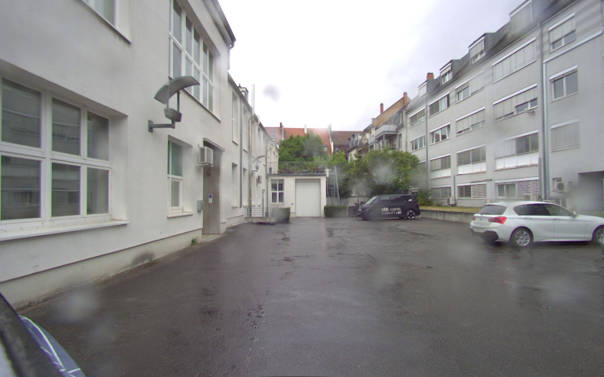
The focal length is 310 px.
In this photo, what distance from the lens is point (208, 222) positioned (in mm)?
13028

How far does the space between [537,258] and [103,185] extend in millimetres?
12076

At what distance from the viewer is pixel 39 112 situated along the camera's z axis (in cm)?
480

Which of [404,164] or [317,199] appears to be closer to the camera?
[317,199]

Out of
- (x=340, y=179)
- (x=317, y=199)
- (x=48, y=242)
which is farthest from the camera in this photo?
(x=340, y=179)

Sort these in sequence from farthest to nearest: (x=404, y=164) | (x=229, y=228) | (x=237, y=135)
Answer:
(x=404, y=164), (x=237, y=135), (x=229, y=228)

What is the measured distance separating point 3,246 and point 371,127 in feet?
181

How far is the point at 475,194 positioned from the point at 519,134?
21.9ft

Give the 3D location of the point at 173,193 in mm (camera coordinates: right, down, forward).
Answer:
(-3898, 182, 9882)

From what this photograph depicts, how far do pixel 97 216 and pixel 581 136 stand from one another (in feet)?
76.7

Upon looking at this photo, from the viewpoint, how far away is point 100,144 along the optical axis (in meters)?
6.50

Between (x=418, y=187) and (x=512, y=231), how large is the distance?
2971cm

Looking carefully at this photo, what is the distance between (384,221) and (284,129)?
5871 cm

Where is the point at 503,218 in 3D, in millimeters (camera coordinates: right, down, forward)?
(6484, 949, 9871)

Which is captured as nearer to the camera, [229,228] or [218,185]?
[218,185]

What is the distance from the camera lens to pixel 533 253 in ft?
31.5

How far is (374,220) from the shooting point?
2362 centimetres

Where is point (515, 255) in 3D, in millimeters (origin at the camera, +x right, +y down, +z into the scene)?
(6773, 2049, 9737)

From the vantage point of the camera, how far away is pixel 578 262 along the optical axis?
9.67 metres

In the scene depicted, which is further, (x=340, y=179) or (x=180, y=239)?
(x=340, y=179)

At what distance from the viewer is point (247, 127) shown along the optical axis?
21462mm

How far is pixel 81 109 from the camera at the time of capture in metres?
5.63

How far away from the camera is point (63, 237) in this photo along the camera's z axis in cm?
475
